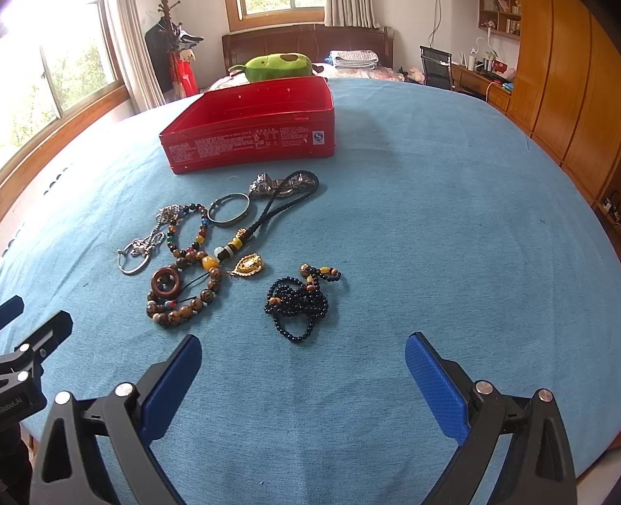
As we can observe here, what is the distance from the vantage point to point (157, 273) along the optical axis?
0.20m

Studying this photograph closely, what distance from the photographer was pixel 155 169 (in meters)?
0.35

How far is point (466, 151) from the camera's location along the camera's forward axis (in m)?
0.35

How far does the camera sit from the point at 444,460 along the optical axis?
11.0 centimetres

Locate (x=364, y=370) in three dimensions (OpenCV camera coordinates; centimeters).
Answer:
(3.8, 8.1, 16.0)

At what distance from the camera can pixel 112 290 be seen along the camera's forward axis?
0.687 ft

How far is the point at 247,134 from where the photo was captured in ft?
0.97

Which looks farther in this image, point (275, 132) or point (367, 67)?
point (367, 67)

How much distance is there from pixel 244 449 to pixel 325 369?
81mm

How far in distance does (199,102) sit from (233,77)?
2.19 m

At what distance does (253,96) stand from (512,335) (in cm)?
56.4

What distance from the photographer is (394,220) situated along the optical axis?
0.809 feet

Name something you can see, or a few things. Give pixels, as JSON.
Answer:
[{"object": "coloured bead bracelet", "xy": [188, 229]}, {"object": "wooden ring", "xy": [175, 288]}, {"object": "wooden wardrobe", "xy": [572, 85]}, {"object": "black bead string", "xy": [299, 302]}, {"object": "metal ring bangle", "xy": [229, 209]}, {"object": "black cord", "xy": [266, 215]}]

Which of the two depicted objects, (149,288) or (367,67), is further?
(367,67)

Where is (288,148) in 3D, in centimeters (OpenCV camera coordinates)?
(-2.8, -13.8, 31.5)

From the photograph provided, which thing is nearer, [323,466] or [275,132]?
[323,466]

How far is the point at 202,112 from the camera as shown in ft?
1.39

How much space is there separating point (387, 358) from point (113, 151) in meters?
0.73
